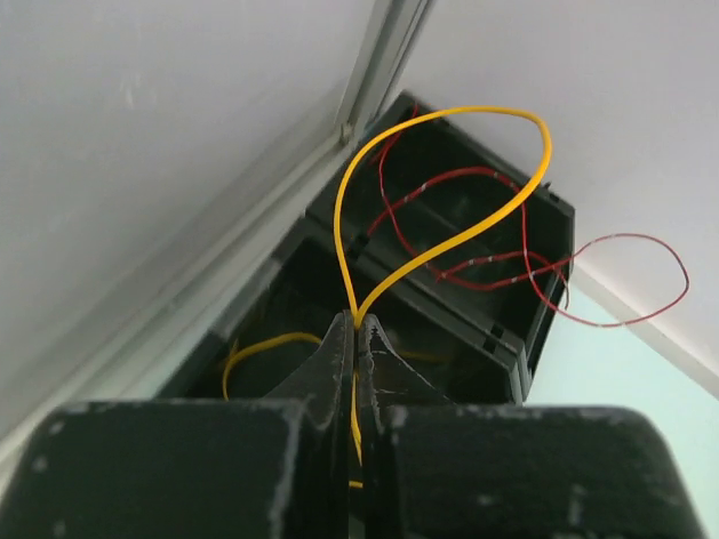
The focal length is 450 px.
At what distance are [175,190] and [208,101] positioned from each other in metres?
0.06

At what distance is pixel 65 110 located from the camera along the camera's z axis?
5.88 inches

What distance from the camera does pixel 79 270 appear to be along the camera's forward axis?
22.0 cm

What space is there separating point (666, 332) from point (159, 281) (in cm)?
41.0

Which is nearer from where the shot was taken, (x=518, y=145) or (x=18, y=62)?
(x=18, y=62)

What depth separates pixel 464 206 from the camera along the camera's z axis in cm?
33.5

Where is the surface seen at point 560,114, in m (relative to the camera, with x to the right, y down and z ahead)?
(0.140, -0.108, 0.308)

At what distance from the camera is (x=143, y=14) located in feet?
0.49

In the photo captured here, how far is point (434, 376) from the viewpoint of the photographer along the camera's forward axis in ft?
0.95

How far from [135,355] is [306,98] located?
0.21 m

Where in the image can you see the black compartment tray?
[529, 338]

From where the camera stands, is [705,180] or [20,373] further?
[705,180]

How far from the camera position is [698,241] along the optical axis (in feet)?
1.02

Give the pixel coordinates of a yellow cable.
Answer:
(495, 109)

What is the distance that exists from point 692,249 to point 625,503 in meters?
0.37

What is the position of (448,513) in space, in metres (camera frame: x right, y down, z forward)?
(0.006, 0.016, 0.030)

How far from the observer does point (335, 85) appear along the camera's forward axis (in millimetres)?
344

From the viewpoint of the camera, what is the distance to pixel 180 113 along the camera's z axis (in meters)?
0.20

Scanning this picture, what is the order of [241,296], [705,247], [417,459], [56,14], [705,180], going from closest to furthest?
[417,459], [56,14], [241,296], [705,180], [705,247]
